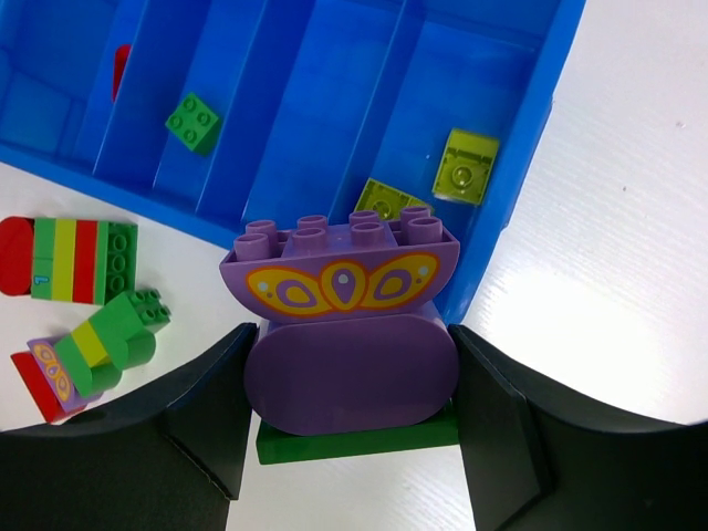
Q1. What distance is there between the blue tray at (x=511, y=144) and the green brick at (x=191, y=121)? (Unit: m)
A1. Roughly 0.225 meters in a straight line.

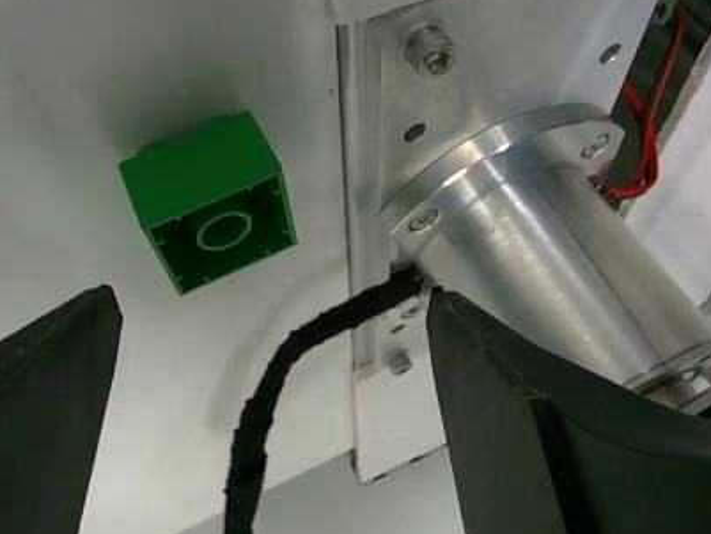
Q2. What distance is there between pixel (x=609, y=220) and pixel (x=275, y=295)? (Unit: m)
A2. Roughly 0.106 meters in a straight line.

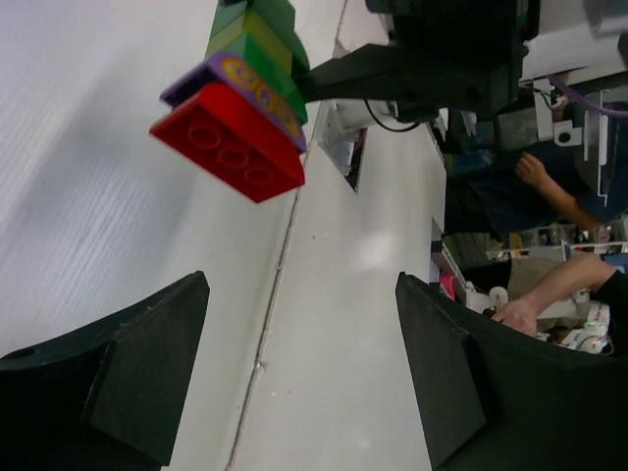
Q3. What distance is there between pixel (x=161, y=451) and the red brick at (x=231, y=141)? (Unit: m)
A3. Roughly 0.112 meters in a straight line.

